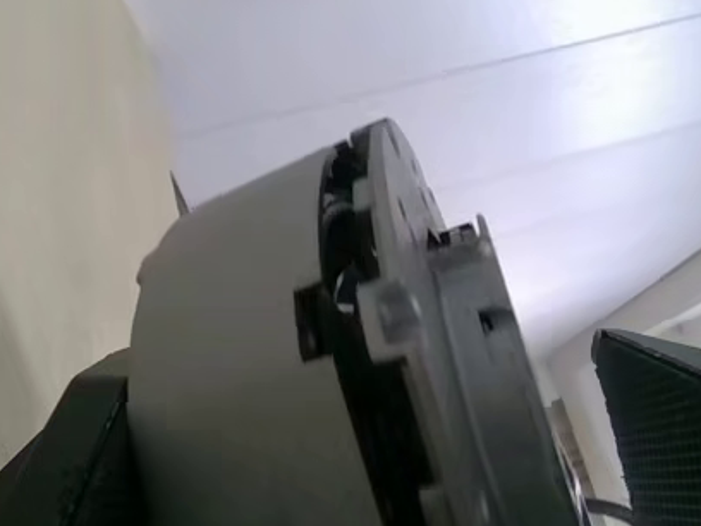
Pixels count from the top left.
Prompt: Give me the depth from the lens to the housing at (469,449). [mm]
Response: 72 millimeters

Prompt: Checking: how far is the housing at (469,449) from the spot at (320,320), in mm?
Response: 21 millimeters

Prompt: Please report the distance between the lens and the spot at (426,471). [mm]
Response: 68 millimeters

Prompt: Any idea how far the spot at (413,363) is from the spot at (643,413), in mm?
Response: 39 millimeters

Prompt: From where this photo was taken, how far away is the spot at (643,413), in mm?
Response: 89 millimeters

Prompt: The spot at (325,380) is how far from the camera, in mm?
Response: 71 millimeters

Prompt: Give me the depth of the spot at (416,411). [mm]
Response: 68 millimeters

